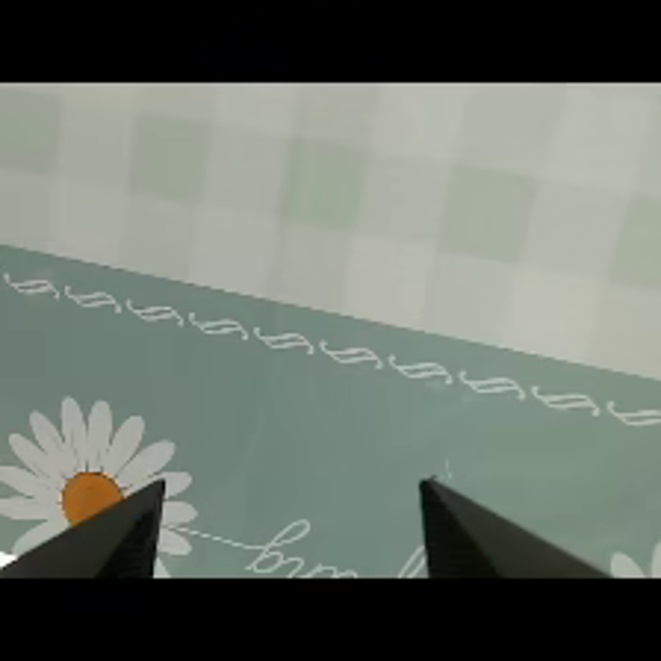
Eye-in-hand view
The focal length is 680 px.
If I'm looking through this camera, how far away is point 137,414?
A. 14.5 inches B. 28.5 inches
A
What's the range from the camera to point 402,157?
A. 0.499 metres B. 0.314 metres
B
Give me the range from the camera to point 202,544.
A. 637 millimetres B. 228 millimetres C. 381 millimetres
C
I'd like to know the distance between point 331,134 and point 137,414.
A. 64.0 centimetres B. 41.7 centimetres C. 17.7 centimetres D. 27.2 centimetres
C
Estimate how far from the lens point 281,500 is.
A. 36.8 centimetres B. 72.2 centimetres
A
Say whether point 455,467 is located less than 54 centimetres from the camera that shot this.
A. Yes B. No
A
